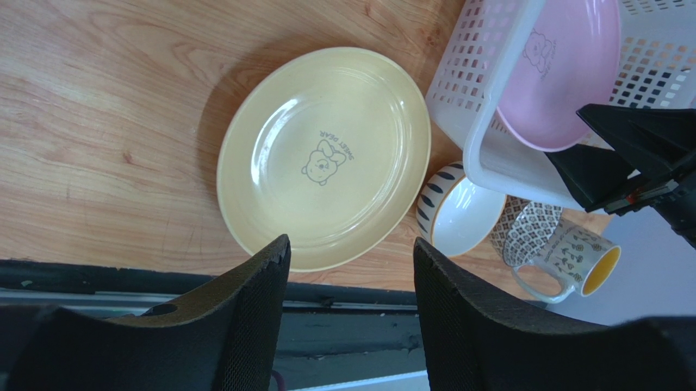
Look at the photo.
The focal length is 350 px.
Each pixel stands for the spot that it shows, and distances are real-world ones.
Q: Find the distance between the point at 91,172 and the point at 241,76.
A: The vector from the point at 91,172 to the point at 241,76 has a length of 11.8 centimetres.
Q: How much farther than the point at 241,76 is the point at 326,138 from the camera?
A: The additional distance from the camera to the point at 326,138, beyond the point at 241,76, is 5.4 centimetres.
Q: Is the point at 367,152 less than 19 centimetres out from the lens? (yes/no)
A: no
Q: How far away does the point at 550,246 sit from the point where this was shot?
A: The point at 550,246 sits 51.4 centimetres from the camera.
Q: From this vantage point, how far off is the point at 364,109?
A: In this image, the depth of the point at 364,109 is roughly 31.0 centimetres.
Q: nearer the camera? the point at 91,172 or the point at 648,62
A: Looking at the point at 91,172 and the point at 648,62, the camera sits closer to the point at 91,172.
